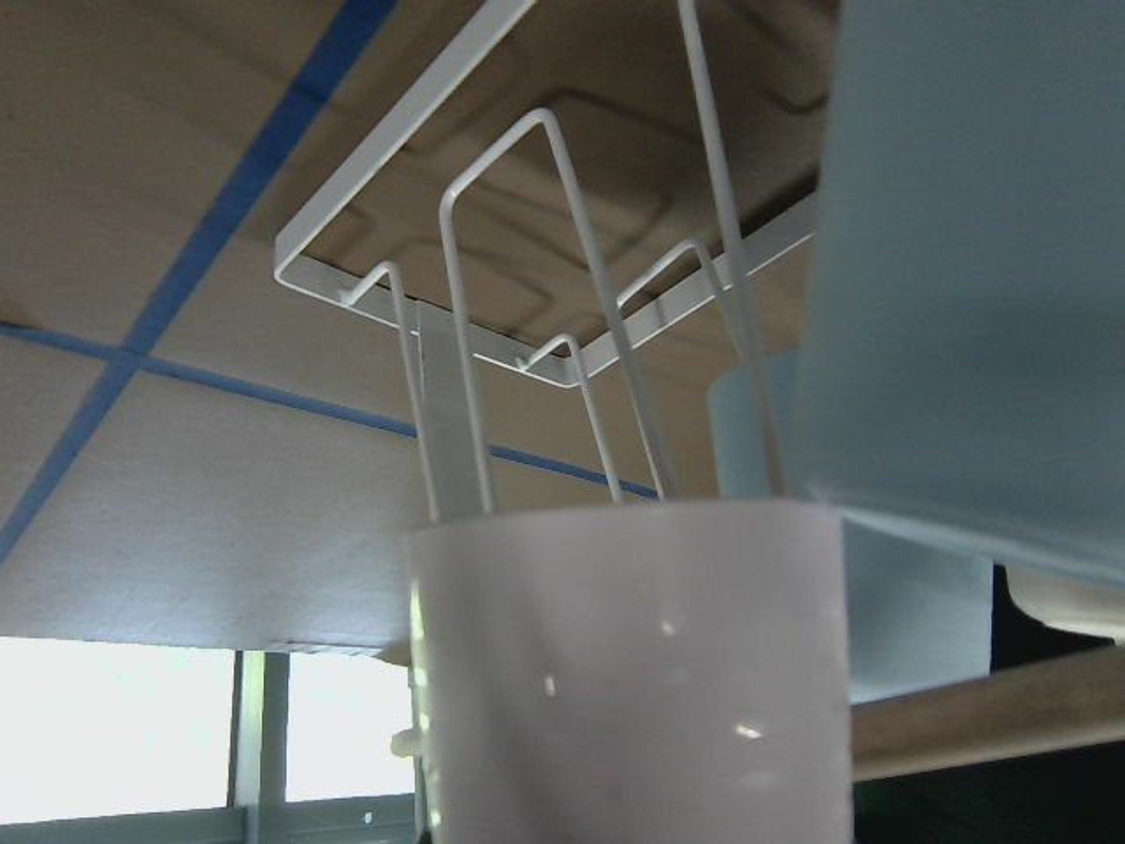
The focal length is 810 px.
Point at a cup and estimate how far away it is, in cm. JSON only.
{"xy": [630, 669], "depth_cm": 10.0}
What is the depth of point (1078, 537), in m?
0.077
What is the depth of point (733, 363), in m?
0.363
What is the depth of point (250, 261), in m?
0.262
